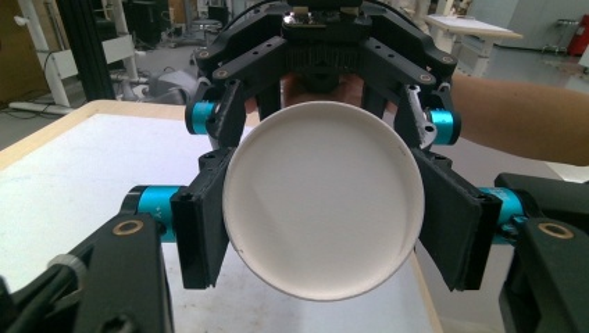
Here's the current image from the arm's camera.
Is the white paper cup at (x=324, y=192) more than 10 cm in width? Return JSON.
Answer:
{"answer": false}
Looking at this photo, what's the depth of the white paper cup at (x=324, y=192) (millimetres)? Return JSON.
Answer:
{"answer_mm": 89}
